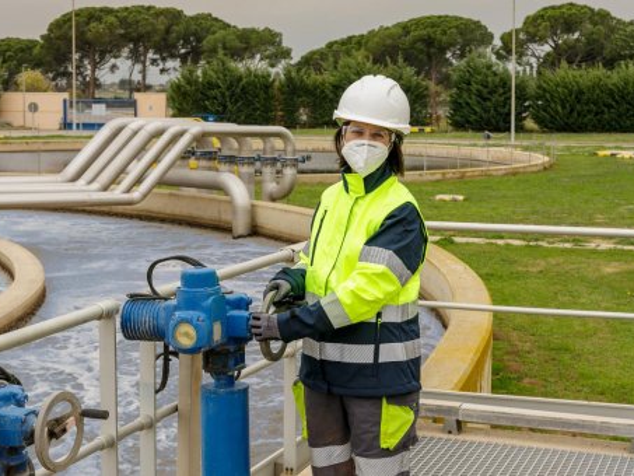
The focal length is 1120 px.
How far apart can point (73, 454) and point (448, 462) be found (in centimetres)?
234

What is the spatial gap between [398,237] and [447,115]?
47689 millimetres

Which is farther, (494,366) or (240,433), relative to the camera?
(494,366)

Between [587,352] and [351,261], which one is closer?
[351,261]

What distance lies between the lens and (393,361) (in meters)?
3.36

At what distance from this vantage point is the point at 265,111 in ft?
164

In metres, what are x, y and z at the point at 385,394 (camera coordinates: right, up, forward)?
(0.21, -0.47, 3.36)

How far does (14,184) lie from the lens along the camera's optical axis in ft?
46.6

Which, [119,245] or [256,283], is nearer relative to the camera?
[256,283]

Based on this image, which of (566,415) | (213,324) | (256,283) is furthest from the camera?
(256,283)

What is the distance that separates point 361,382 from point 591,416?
1973 millimetres

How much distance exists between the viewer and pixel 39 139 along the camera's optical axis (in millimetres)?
39303

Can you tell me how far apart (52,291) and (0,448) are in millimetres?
9384

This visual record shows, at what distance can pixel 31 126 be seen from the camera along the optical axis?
57991mm

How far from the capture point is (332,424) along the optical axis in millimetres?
3537

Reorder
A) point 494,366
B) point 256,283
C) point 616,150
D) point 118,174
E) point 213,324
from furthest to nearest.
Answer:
point 616,150 > point 118,174 > point 256,283 > point 494,366 > point 213,324

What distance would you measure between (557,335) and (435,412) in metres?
3.45

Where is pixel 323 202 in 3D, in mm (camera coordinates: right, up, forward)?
(23, 114, 3573)

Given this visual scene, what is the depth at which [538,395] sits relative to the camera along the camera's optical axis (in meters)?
6.75

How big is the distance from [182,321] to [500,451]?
7.21 feet

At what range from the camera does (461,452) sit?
486 centimetres

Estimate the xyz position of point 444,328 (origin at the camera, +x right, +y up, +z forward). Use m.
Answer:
(1.09, -0.77, 9.53)

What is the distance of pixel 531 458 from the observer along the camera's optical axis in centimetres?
477
